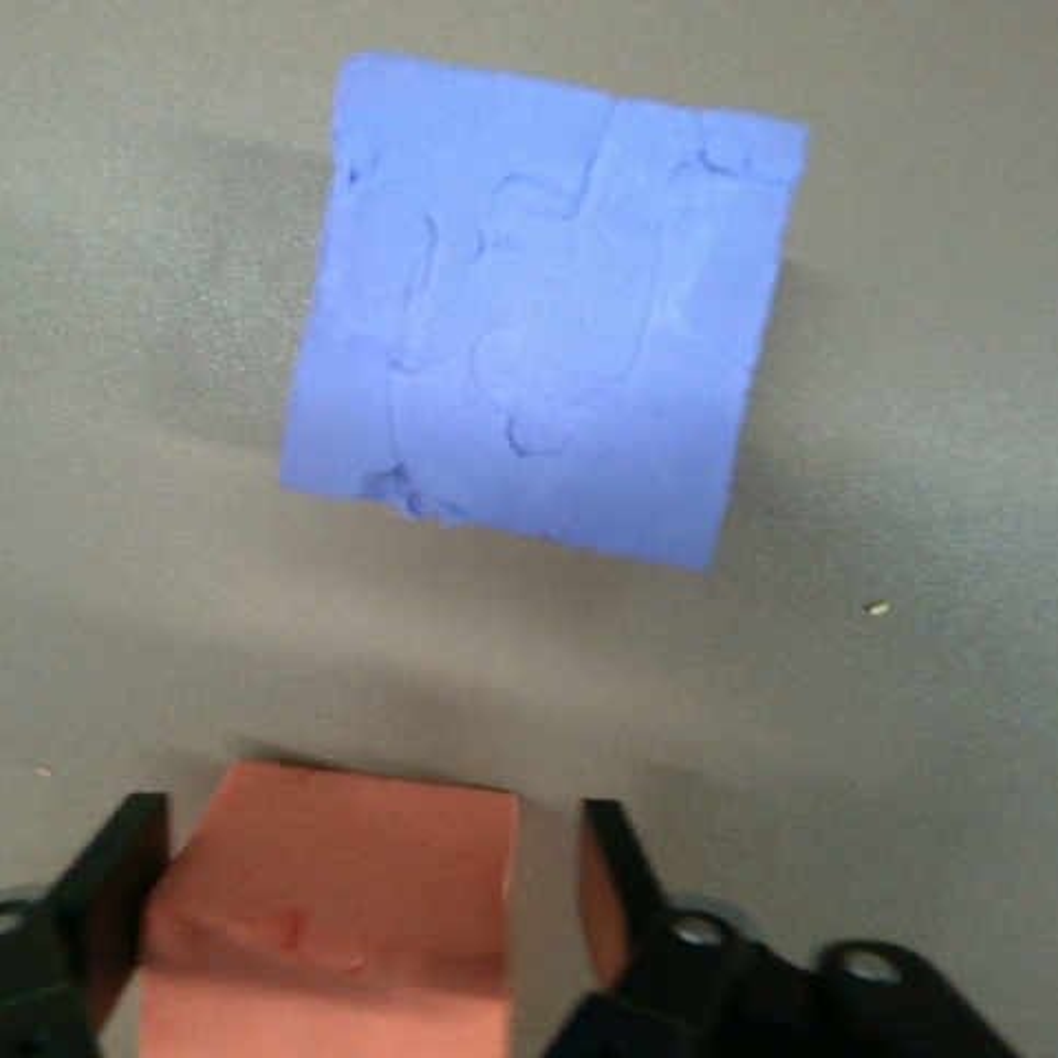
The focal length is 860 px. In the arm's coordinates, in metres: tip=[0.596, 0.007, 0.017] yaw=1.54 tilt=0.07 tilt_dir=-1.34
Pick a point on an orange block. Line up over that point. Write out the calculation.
Orange block: pixel (329, 915)
Spot straight below the gripper: (374, 861)
Gap right in the image: about -0.004 m
Gap up in the image: about 0.003 m
Image right, in the arm's axes = (cos(yaw), sin(yaw)) = (cos(1.54), sin(1.54)) = (0.031, 1.000)
Image up, in the arm's axes = (-sin(yaw), cos(yaw)) = (-1.000, 0.031)
Move = gap right * image right + gap up * image up = -0.004 * (0.031, 1.000) + 0.003 * (-1.000, 0.031) = (-0.003, -0.004) m
Goal = tip + move = (0.596, 0.007) + (-0.003, -0.004) = (0.593, 0.003) m
Distance to move = sqrt((-0.003)^2 + (-0.004)^2) = 0.005 m
Already lined up (within 0.02 m)? 0.005 < 0.02, so yes
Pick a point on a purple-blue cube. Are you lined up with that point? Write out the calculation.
Purple-blue cube: pixel (549, 263)
Spot straight below the gripper: (374, 861)
Gap right in the image: about 0.032 m
Gap up in the image: about 0.103 m
Image right, in the arm's axes = (cos(yaw), sin(yaw)) = (cos(1.54), sin(1.54)) = (0.031, 1.000)
Image up, in the arm's axes = (-sin(yaw), cos(yaw)) = (-1.000, 0.031)
Move = gap right * image right + gap up * image up = 0.032 * (0.031, 1.000) + 0.103 * (-1.000, 0.031) = (-0.102, 0.035) m
Goal = tip + move = (0.596, 0.007) + (-0.102, 0.035) = (0.494, 0.042) m
Distance to move = sqrt((-0.102)^2 + 0.035^2) = 0.108 m
Lined up (within 0.02 m)? 0.108 >= 0.02, so no
